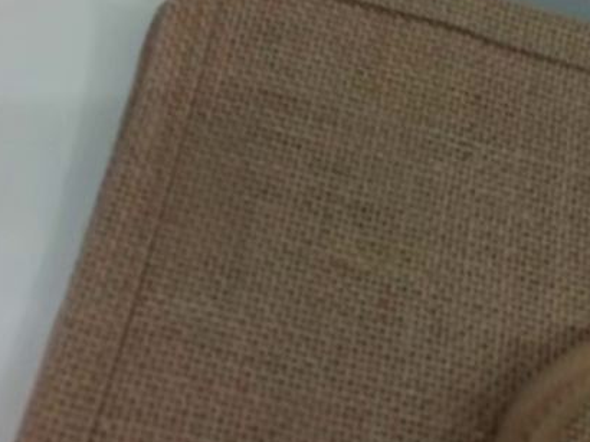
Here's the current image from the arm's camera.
Q1. Please tell me the depth of pixel [265, 66] as seen from the camera.
A1. Close to 23.1 cm.

Q2. Which is more close to camera, pixel [112, 45] or pixel [17, 347]?
A2. pixel [17, 347]

Q3. Estimate the distance that separates pixel [17, 347] and pixel [572, 239].
A3. Somewhere around 13.7 cm.

Q4. How far off is pixel [572, 239] from whoever took this picture?
A4. It's about 22.4 cm away.

